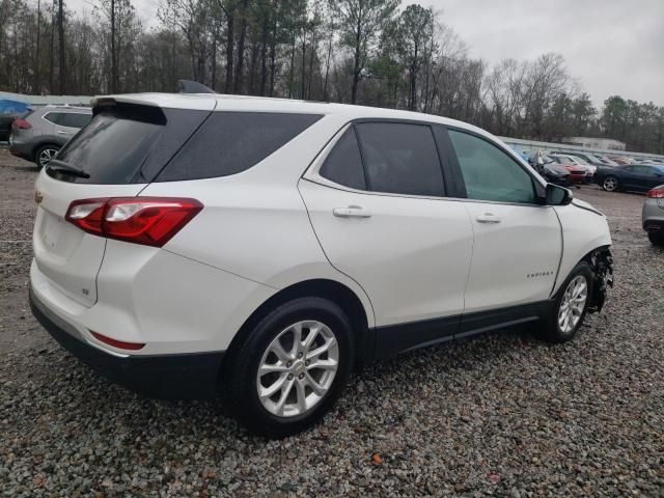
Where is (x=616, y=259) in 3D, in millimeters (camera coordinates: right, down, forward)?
(4554, 174, 7980)

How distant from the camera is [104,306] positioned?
6.91 ft

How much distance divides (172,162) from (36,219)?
3.76 feet

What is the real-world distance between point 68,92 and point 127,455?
44.8 m

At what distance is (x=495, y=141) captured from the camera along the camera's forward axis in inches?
140

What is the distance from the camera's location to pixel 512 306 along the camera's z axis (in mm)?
3598

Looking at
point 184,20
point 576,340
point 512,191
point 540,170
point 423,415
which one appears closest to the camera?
point 423,415

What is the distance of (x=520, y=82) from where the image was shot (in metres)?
69.9

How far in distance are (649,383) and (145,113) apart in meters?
3.78

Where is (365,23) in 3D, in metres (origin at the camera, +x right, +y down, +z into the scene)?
(3.20, -21.44, 47.41)

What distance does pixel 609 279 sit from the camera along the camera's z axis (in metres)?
4.70

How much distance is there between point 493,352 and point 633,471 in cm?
143

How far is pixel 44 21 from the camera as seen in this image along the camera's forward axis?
133 ft

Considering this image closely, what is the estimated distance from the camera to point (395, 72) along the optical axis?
4778cm

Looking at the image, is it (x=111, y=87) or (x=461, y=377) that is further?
(x=111, y=87)

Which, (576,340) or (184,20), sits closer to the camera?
(576,340)

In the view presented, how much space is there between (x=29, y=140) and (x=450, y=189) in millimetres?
13077

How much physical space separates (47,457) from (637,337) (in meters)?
4.64

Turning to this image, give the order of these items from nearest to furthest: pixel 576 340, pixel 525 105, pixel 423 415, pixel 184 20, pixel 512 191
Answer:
pixel 423 415
pixel 512 191
pixel 576 340
pixel 184 20
pixel 525 105

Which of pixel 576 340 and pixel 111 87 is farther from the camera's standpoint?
pixel 111 87

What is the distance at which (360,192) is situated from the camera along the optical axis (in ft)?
8.73

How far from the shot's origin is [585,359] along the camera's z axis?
3.94m

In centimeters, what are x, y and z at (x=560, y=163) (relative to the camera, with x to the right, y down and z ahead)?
(1210, -453, 2639)
